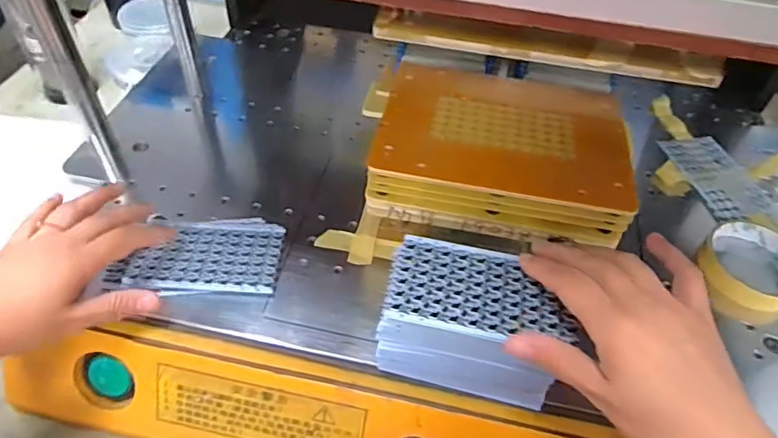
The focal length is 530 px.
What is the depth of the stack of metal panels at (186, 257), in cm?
43.1
